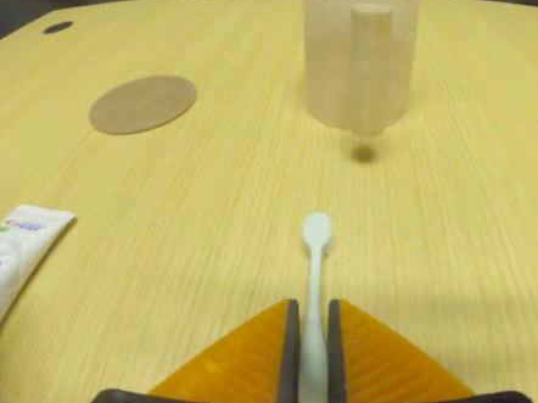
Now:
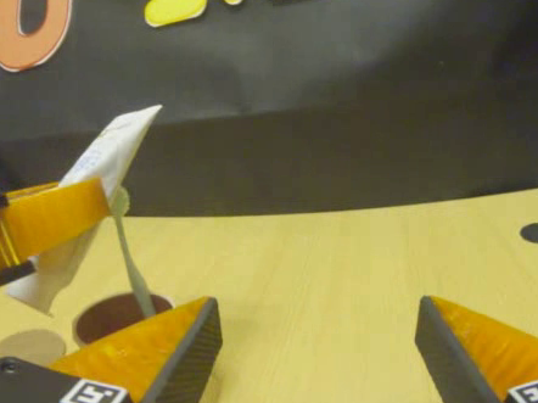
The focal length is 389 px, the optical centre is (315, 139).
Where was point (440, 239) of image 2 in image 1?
[512, 24]
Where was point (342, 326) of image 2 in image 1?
[471, 56]
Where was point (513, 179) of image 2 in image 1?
out of view
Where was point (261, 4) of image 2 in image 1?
out of view
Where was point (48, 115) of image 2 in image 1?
out of view
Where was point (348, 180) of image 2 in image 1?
out of view
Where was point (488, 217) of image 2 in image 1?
out of view
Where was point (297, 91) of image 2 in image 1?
out of view
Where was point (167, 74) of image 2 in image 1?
out of view
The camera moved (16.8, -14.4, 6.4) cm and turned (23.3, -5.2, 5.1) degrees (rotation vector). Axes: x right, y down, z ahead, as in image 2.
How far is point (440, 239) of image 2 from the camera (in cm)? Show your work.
Match in image 1: (512, 24)
Lens distortion: too large to triangulate
Depth ≈ 42.6 cm
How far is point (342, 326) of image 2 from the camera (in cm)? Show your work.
Match in image 1: (471, 56)
Lens distortion: too large to triangulate
Depth ≈ 29.9 cm
